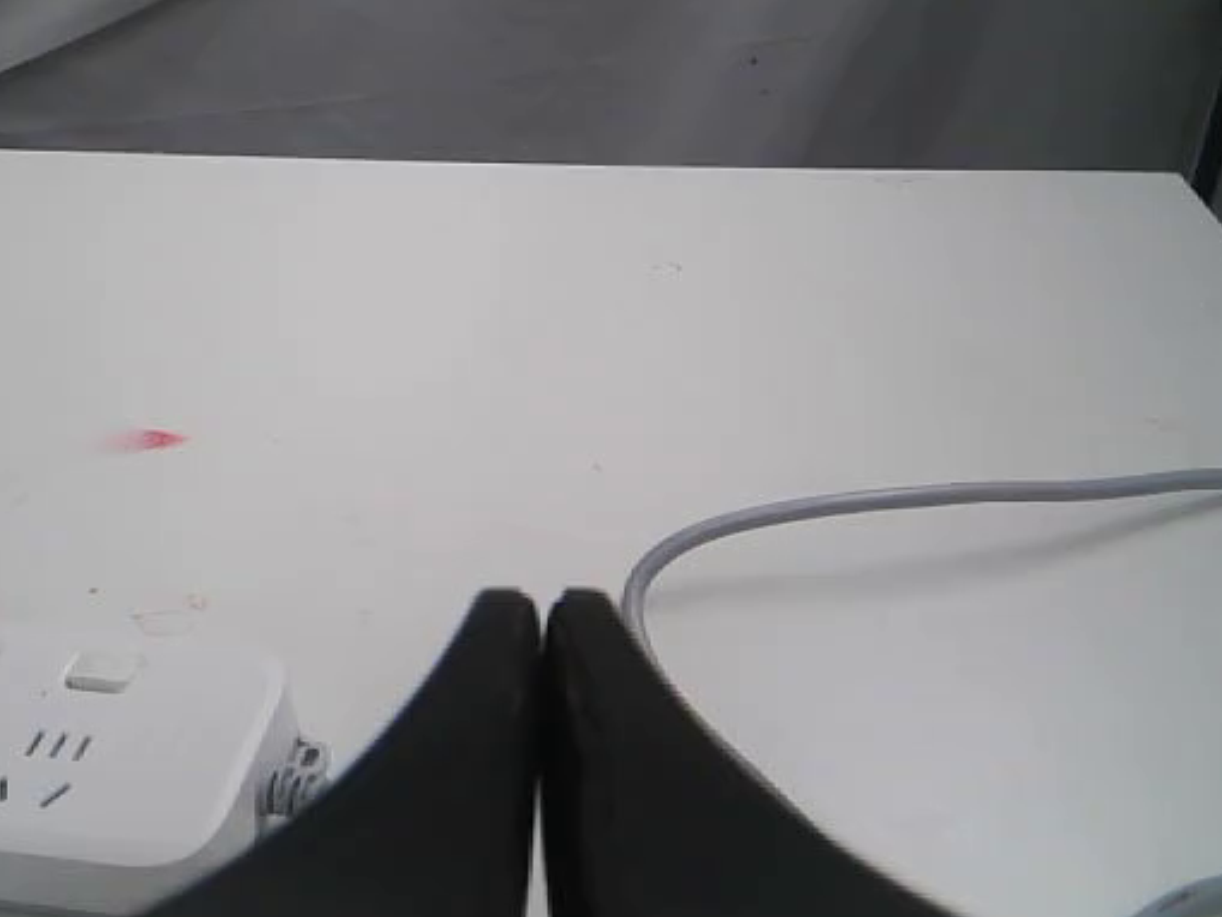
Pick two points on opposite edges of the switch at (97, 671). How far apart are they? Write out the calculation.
Real size ≈ 1.9 cm
Edges: (69, 669), (136, 675)
Size in pixels = √((136 - 69)² + (675 - 669)²) = 67 px
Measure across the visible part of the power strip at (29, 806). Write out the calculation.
Real size ≈ 7.1 cm
Edges: (21, 905), (45, 630)
Size in pixels = √((45 - 21)² + (905 - 630)²) = 276 px
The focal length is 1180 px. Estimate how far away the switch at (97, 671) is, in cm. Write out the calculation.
Depth = focal length × real size / size in pixels = 1180 × 1.9 / 67 = 33.5 cm
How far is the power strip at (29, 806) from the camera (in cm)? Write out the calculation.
Depth = focal length × real size / size in pixels = 1180 × 7.1 / 276 = 30.4 cm
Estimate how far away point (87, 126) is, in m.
1.294
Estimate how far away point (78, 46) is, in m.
1.246
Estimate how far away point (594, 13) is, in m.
1.218
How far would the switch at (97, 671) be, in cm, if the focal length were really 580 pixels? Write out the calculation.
Depth = focal length × real size / size in pixels = 580 × 1.9 / 67 = 16.4 cm
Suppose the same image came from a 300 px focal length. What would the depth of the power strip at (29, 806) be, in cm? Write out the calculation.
Depth = focal length × real size / size in pixels = 300 × 7.1 / 276 = 7.7 cm
